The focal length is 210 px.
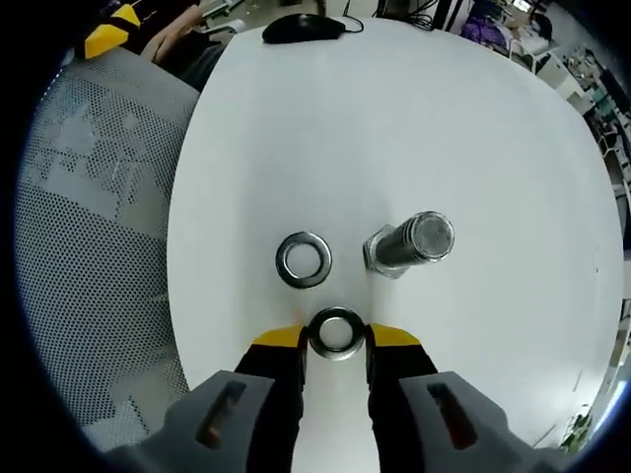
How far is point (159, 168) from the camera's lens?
0.15 meters

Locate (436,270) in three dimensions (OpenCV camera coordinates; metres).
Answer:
(0.074, 0.024, 0.128)

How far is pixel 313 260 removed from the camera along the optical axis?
13.2 cm

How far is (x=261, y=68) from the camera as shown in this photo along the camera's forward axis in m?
0.17

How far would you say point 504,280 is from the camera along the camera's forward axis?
124 millimetres

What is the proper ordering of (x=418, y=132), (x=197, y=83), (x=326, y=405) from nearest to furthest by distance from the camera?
(x=326, y=405) < (x=418, y=132) < (x=197, y=83)

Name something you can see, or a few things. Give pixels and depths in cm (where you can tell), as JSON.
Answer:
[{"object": "white tabletop", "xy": [414, 118], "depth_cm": 15.2}, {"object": "threaded stud", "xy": [411, 242], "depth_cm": 6.7}, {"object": "black mouse", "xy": [305, 27]}]

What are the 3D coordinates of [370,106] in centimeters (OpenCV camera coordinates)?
(3.6, -11.2, 15.5)

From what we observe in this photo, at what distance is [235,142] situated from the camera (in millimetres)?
152

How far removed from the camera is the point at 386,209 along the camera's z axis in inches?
5.39

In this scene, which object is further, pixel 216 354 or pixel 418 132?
pixel 418 132

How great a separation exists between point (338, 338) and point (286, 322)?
0.04 m

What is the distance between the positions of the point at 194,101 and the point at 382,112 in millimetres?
216

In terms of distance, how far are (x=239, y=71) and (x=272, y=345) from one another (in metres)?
0.28

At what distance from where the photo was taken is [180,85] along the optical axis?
149 mm

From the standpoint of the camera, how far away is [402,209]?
13.7 cm

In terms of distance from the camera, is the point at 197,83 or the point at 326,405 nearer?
the point at 326,405

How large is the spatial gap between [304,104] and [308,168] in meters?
0.07
